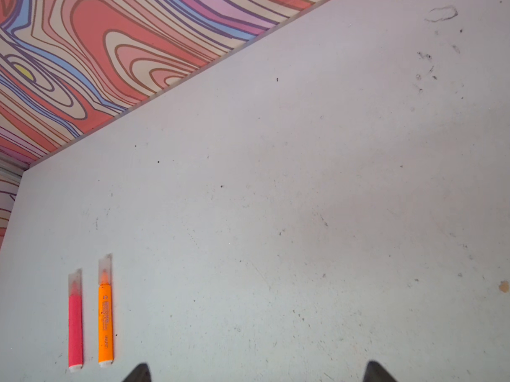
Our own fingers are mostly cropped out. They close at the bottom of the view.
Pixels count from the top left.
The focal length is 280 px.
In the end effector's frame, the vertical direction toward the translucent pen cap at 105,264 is down.
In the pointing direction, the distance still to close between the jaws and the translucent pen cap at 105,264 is 28.7 cm.
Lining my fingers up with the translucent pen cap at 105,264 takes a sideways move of 21.5 cm left.
